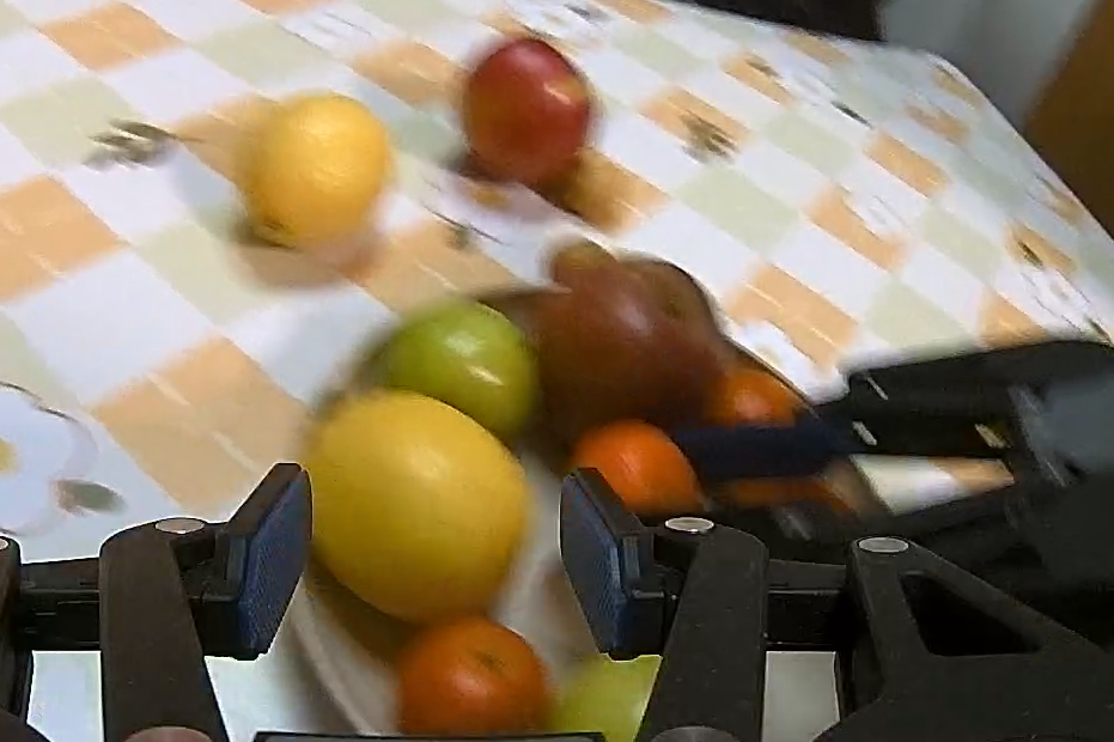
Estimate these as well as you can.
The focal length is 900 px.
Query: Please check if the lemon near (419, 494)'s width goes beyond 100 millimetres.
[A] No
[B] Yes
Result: [A] No
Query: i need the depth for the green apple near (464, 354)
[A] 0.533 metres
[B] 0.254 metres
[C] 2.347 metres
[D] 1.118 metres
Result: [B] 0.254 metres
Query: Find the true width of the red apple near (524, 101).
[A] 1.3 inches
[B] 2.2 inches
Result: [B] 2.2 inches
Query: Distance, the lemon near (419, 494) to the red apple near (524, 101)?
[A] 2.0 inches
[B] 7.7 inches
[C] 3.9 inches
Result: [B] 7.7 inches
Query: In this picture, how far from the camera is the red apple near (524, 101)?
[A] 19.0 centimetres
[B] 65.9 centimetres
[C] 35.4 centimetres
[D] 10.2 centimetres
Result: [C] 35.4 centimetres
